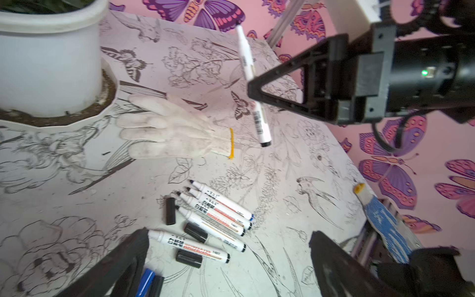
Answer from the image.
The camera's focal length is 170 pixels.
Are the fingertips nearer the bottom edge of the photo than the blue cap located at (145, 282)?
no

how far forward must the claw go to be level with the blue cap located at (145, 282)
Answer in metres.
0.043

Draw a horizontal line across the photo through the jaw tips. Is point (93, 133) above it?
yes

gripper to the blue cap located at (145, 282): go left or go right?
left

